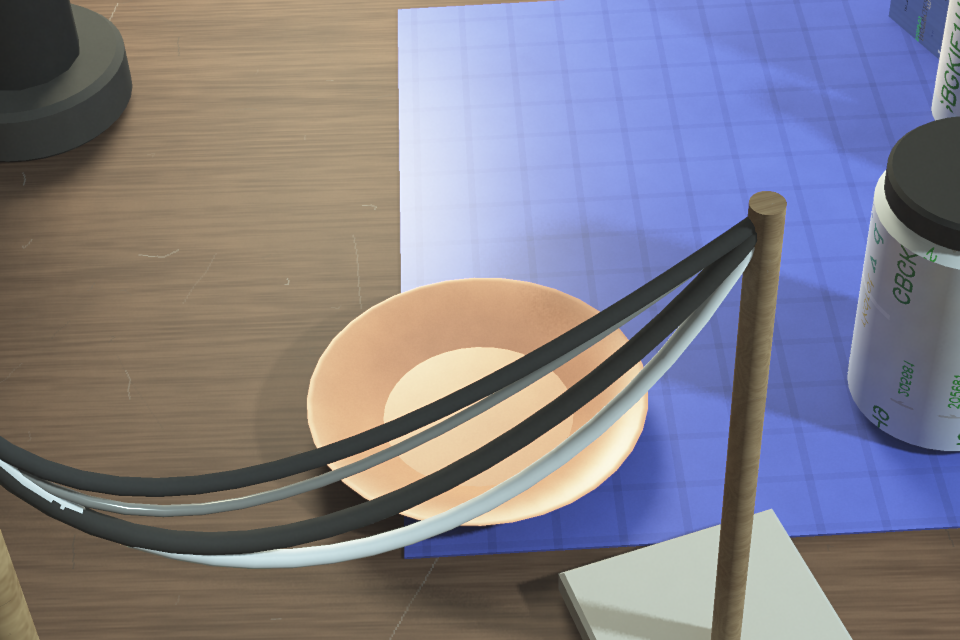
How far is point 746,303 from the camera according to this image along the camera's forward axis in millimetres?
602

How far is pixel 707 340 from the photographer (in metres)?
0.894

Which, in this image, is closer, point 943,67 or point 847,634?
point 847,634

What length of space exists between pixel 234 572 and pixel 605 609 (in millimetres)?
170

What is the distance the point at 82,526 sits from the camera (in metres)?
0.563

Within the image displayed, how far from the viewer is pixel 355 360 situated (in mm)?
874

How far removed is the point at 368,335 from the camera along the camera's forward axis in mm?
884

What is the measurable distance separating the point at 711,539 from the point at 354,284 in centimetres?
25.5

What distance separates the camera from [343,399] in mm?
857

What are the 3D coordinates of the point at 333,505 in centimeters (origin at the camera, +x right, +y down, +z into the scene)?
(-6.8, 8.7, 82.7)

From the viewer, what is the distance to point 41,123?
1.003m

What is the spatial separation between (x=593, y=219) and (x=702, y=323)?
0.370 m

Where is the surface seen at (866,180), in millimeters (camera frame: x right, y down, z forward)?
(214, -77, 980)

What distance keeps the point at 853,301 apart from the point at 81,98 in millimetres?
446

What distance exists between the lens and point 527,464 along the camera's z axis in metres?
0.834

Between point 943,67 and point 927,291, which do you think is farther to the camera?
point 943,67

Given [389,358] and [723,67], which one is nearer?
[389,358]
